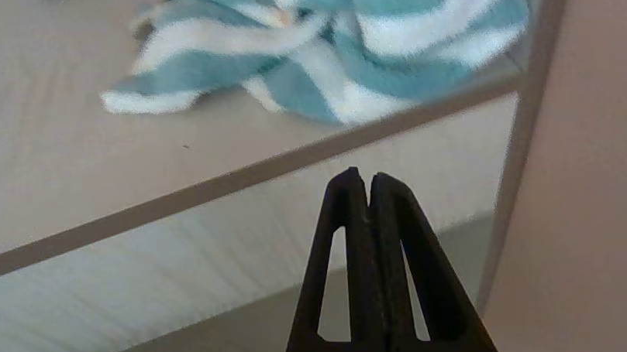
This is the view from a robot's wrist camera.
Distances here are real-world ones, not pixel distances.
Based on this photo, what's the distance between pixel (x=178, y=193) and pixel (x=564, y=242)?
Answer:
33.1 cm
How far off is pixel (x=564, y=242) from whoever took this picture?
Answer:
43.0 cm
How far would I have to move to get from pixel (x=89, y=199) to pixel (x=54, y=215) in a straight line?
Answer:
2.5 cm
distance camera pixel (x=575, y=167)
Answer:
38.3 cm
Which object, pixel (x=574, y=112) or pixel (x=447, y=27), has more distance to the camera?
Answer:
pixel (x=574, y=112)
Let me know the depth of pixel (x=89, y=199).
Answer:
34.8 cm
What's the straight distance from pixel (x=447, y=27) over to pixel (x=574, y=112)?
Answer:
13.4 cm
